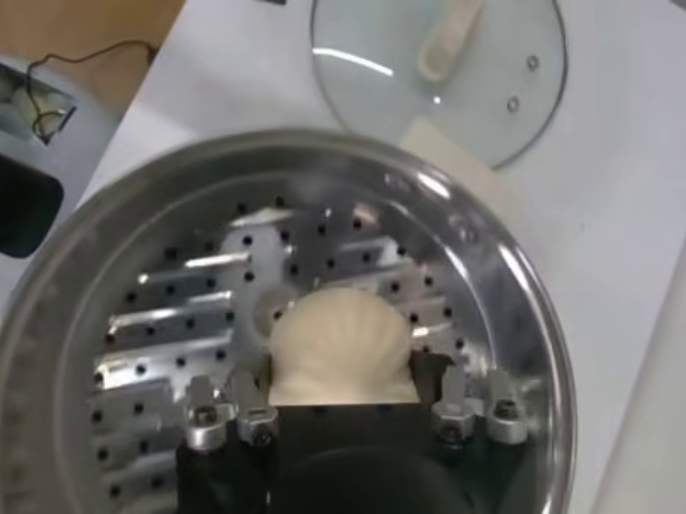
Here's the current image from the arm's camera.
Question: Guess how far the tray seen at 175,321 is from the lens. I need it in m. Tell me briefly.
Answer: From where the picture was taken, the tray seen at 175,321 is about 0.291 meters away.

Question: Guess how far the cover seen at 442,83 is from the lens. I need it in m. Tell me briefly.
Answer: From where the picture was taken, the cover seen at 442,83 is about 0.475 meters away.

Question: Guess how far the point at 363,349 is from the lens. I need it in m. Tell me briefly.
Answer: From where the picture was taken, the point at 363,349 is about 0.225 meters away.

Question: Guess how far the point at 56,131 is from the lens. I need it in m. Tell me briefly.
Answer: From where the picture was taken, the point at 56,131 is about 0.951 meters away.

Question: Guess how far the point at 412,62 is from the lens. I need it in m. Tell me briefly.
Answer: From where the picture was taken, the point at 412,62 is about 0.472 meters away.

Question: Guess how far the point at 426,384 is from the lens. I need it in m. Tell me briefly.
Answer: From where the picture was taken, the point at 426,384 is about 0.216 meters away.

